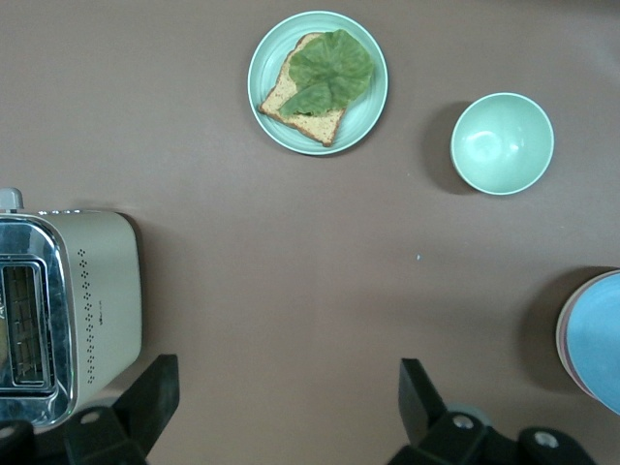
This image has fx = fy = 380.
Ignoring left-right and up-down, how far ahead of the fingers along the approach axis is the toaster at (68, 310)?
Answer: 253 mm
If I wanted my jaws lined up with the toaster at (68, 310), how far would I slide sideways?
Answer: Left by 266 mm
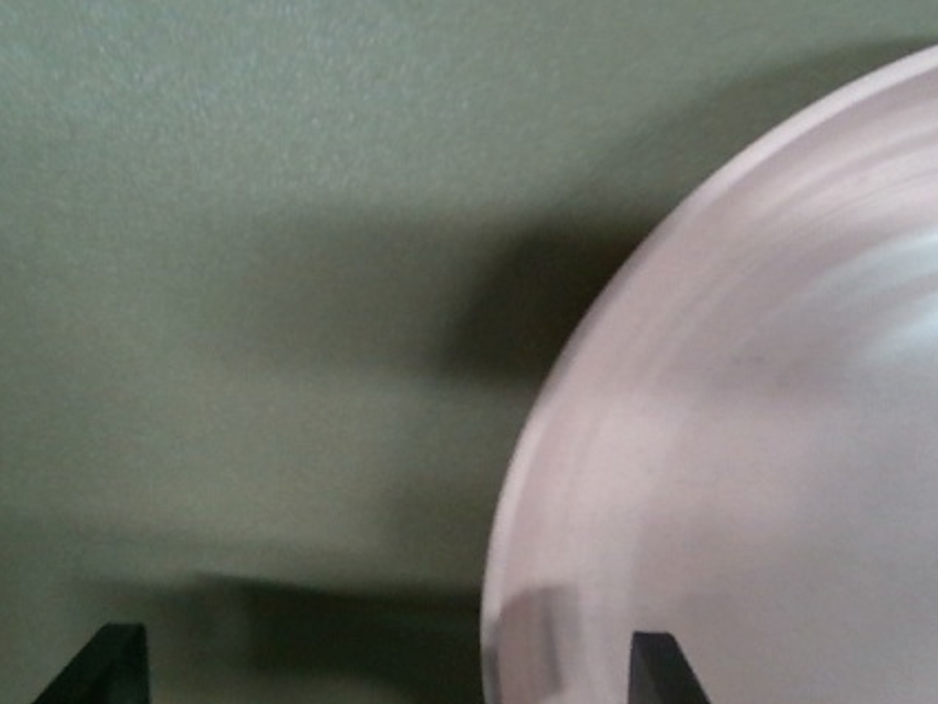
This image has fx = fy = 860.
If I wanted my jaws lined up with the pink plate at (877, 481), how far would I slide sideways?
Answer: Right by 92 mm
